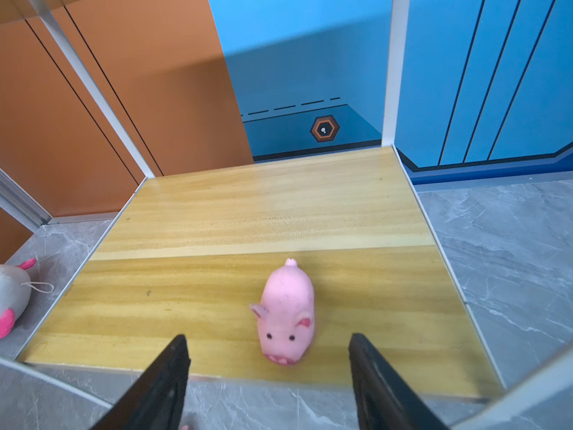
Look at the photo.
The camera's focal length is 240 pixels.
How far from the camera would you say the spot at pixel (492,52) is? (Unit: meters) 0.328
Compute the depth of the spot at pixel (170,349) in camera coordinates. (Unit: meters) 0.081
Can you tell how far the spot at pixel (447,165) is from the camera? (Unit: meters) 0.439
What's the distance from my viewpoint to the spot at pixel (483,255)? (Unit: meters) 0.333
More than 0.6 meters between the camera and the spot at pixel (511,358)? True or false? false
distance from camera to the spot at pixel (13,373)? (Unit: meters) 0.320
